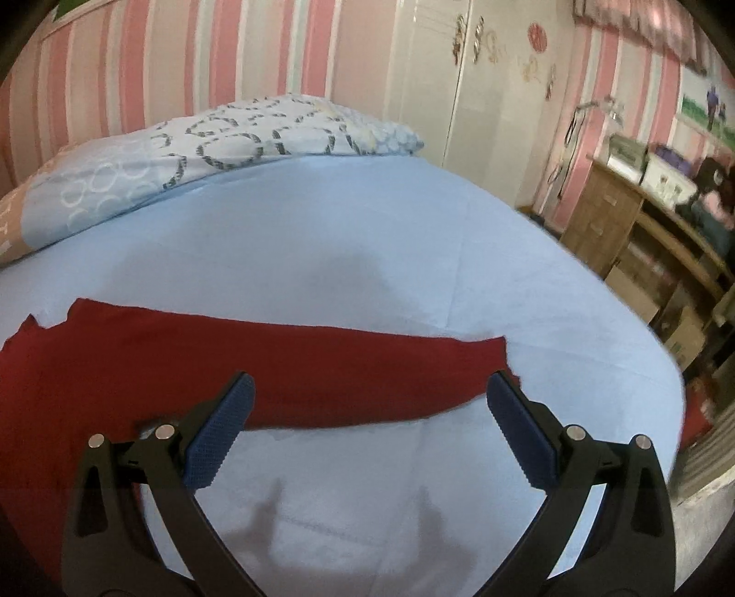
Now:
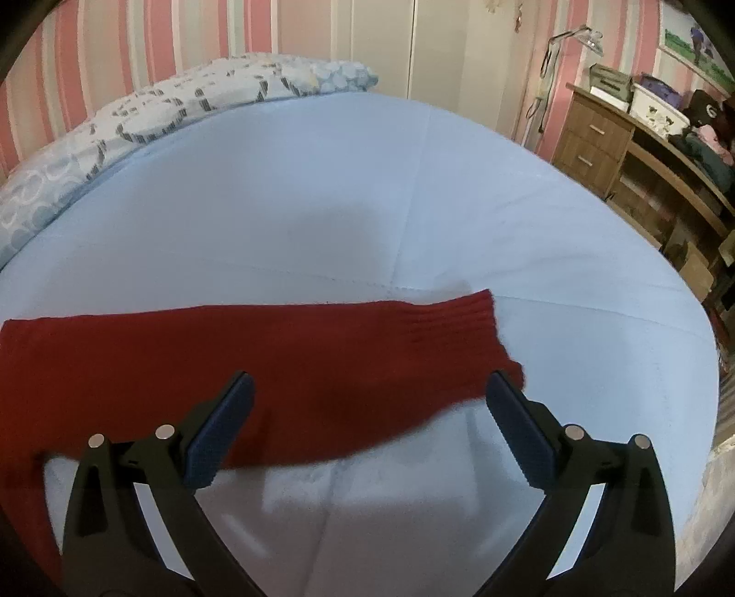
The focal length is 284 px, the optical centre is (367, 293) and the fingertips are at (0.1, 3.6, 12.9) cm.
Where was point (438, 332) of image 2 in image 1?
[465, 365]
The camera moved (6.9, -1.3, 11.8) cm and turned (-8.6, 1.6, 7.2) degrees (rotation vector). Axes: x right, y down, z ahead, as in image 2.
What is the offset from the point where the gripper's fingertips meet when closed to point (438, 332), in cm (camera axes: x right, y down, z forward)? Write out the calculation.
Match in image 1: (465, 365)
Lens distortion: too large to triangulate
Depth by eye ≈ 16.9 cm
Right of the camera = (x − centre x) × depth ÷ focal length = (438 − 367) × 16.9 ÷ 284 = 4.2 cm
Down from the camera = (y − centre y) × depth ÷ focal length = (332 − 293) × 16.9 ÷ 284 = 2.3 cm
Offset = (right, down, depth) − fingertips = (4.2, 2.3, 16.9) − (0.1, 3.6, 12.9) = (4.1, -1.3, 4.0) cm
Would closing now pinch that exact spot? no
